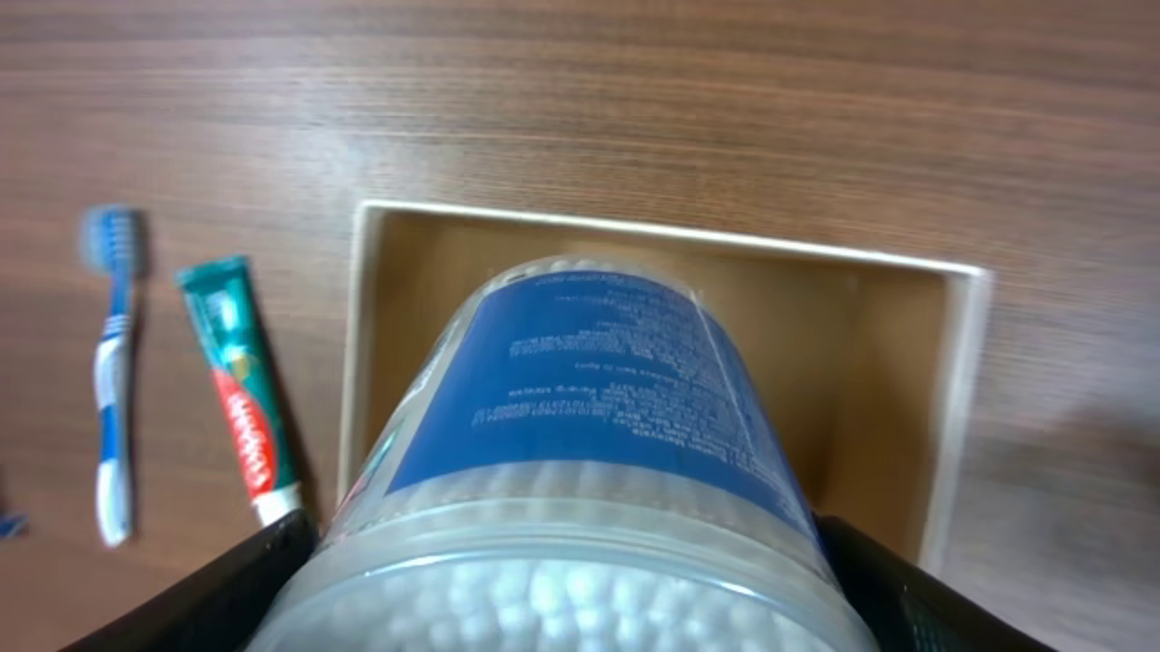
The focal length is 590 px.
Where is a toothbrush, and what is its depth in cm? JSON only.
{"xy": [111, 236], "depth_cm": 30.5}
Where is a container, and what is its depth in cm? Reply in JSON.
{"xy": [573, 517], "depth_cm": 5.8}
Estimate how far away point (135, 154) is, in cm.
30.9
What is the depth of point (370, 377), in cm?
30.1
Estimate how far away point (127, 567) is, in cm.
33.5
